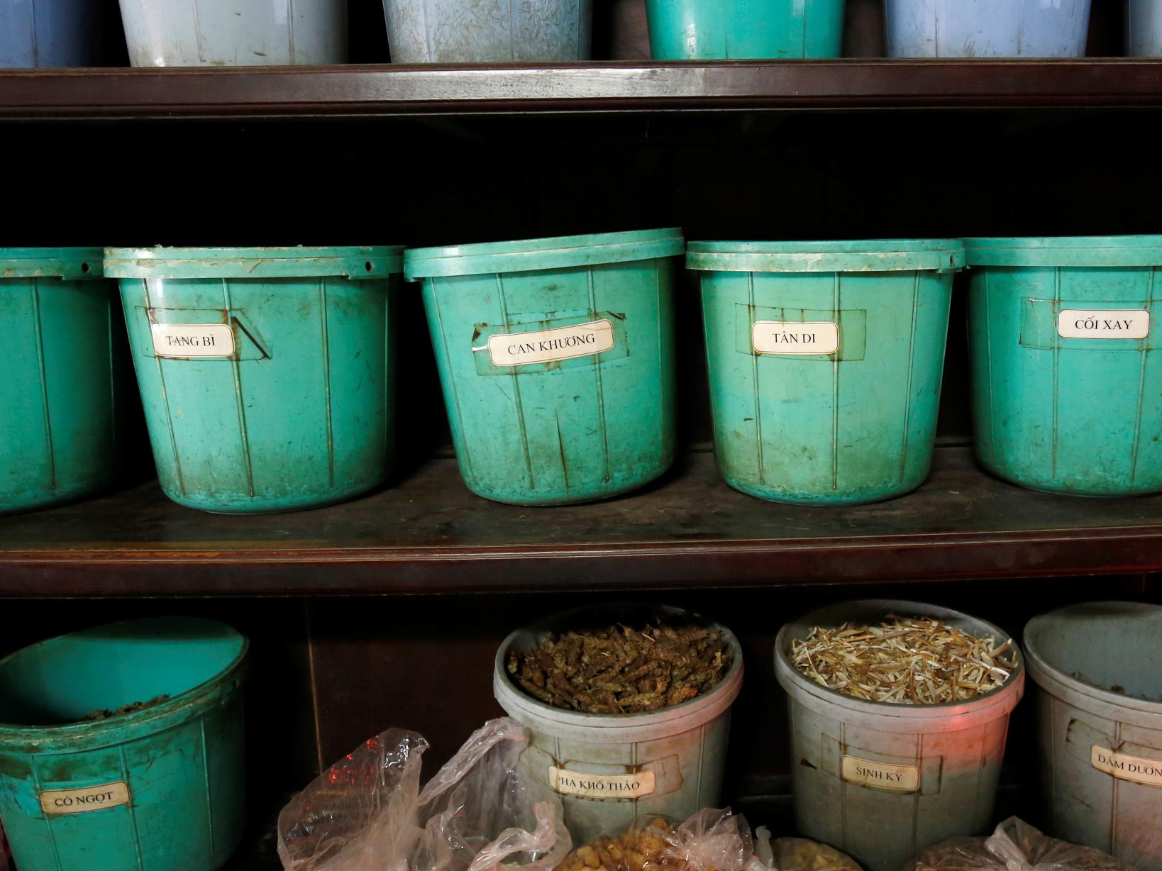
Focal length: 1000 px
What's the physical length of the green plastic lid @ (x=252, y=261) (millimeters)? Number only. 238
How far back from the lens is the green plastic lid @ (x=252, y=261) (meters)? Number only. 0.795
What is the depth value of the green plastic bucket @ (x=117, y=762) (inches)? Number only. 35.4
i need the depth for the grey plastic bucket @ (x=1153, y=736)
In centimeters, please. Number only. 90.5
